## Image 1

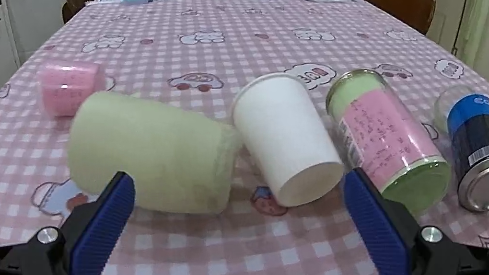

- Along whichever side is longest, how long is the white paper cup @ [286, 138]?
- 10.5 cm
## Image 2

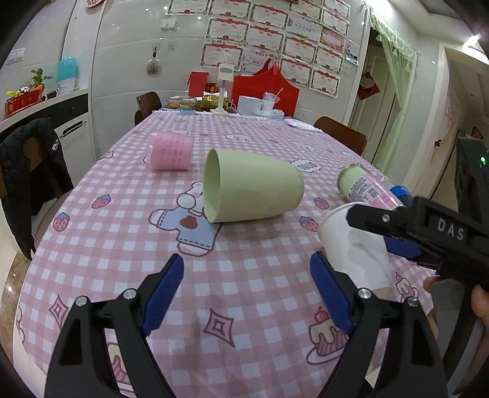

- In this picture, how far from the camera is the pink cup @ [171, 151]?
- 25.4 cm
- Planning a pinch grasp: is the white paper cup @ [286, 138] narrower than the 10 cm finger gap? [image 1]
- Yes
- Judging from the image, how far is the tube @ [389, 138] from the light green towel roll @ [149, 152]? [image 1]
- 15.9 cm
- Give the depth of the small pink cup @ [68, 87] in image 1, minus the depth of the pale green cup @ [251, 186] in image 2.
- 9.1 cm
